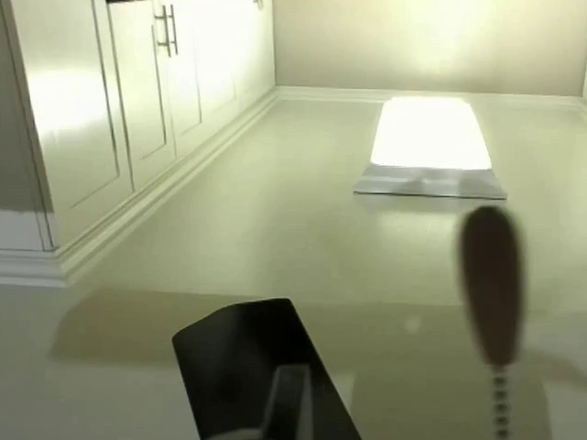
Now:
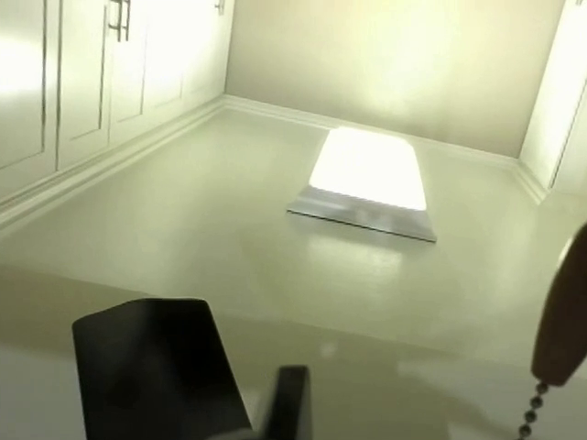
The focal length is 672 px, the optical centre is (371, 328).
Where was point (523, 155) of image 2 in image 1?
[586, 91]
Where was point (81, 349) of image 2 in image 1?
[182, 360]
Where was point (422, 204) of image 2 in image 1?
[487, 163]
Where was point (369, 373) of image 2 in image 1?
[456, 342]
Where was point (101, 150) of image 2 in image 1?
[170, 164]
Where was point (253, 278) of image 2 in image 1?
[330, 264]
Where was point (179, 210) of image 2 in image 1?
[250, 209]
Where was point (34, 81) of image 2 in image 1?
[100, 111]
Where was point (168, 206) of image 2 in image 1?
[239, 208]
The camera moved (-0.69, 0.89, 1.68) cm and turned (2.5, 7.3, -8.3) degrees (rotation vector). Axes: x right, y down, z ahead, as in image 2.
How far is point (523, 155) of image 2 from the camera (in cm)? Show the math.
Match in image 1: (586, 91)
Lens distortion: small
Without the rotation = (586, 91) rotated by (-2.5, -7.3, 8.3) degrees = (521, 157)
Parallax in x = 521 - 523 = -2 px, too small to triangulate
Estimated depth ≈ 400.2 cm
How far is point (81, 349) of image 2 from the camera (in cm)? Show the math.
Match in image 1: (182, 360)
Lens distortion: small
Without the rotation = (182, 360) rotated by (-2.5, -7.3, 8.3) degrees = (80, 356)
Parallax in y = 356 - 349 = 7 px, too small to triangulate
Estimated depth ≈ 71.7 cm
